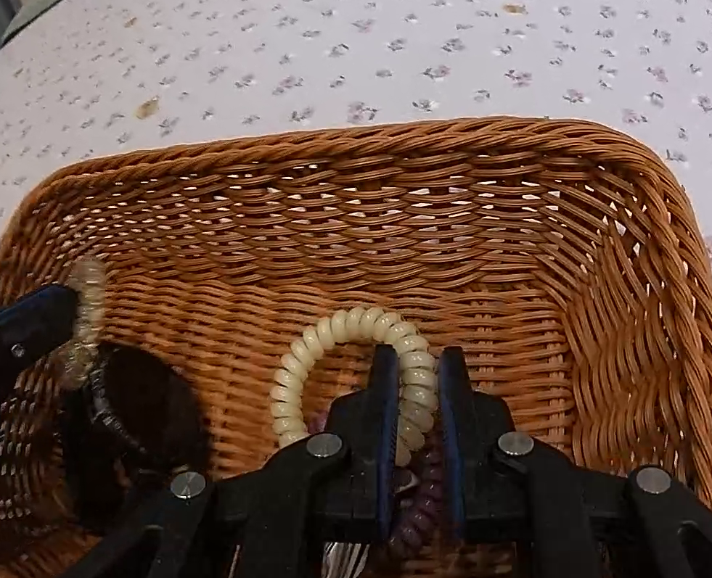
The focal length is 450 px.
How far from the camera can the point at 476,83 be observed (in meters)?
0.230

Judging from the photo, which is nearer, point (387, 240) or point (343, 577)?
point (343, 577)

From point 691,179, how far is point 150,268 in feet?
0.914

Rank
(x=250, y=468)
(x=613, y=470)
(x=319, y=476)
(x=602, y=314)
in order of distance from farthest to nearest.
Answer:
1. (x=250, y=468)
2. (x=602, y=314)
3. (x=613, y=470)
4. (x=319, y=476)

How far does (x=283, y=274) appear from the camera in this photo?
0.613ft

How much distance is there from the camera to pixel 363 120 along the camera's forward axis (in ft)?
0.766

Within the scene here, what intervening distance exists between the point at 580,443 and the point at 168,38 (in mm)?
442

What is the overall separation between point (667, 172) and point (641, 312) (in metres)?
0.044

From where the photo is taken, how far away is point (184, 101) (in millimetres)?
285

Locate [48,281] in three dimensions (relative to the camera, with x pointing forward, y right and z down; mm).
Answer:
(192, -161, 1)

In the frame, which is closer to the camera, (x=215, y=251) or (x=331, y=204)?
(x=331, y=204)

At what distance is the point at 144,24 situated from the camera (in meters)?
0.386

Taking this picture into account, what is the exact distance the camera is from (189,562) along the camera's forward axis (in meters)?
0.055

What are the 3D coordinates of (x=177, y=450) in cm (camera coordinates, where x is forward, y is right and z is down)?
(13.2, -6.0, 5.4)

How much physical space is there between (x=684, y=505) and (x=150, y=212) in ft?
0.680

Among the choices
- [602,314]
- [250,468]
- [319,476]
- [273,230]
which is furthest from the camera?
[273,230]

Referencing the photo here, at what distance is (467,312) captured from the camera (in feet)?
0.531

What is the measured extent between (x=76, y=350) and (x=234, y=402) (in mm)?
66

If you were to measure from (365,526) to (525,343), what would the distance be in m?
0.105

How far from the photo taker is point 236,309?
0.188 metres

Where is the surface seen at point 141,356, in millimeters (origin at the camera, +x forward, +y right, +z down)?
(145, -77, 25)

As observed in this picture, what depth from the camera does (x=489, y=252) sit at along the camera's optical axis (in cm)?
15.9

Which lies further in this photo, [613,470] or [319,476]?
[613,470]
